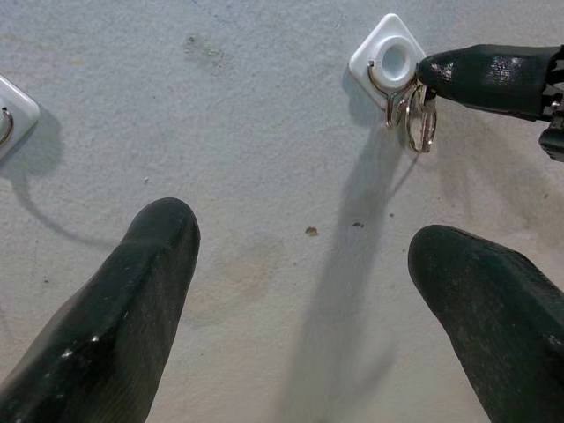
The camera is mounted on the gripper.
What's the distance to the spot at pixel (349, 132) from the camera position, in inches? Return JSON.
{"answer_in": 8.7}
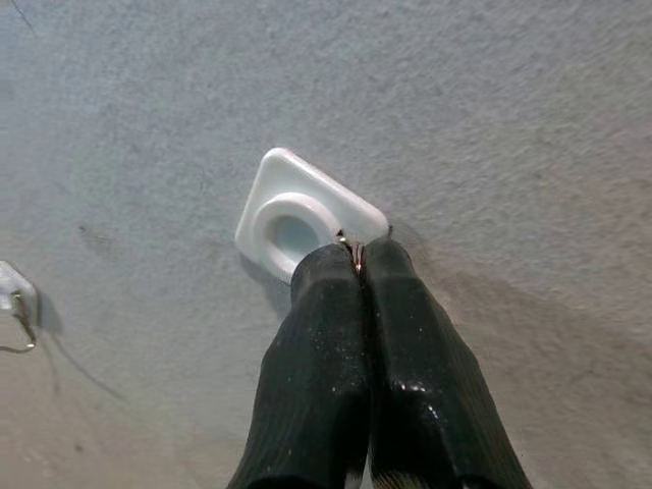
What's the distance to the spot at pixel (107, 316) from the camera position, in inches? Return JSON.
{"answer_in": 8.3}
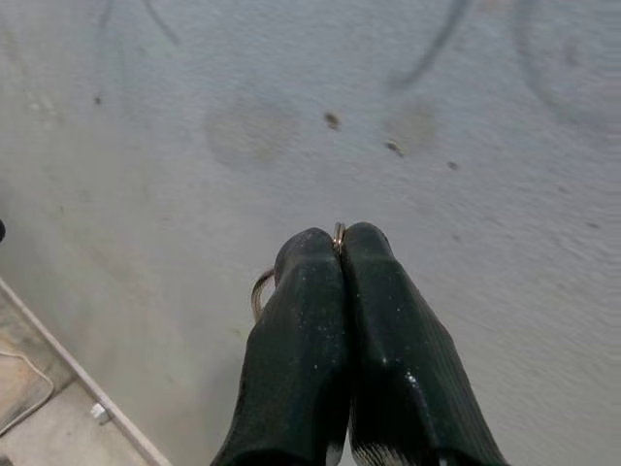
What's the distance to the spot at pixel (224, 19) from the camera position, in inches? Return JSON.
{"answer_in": 8.4}
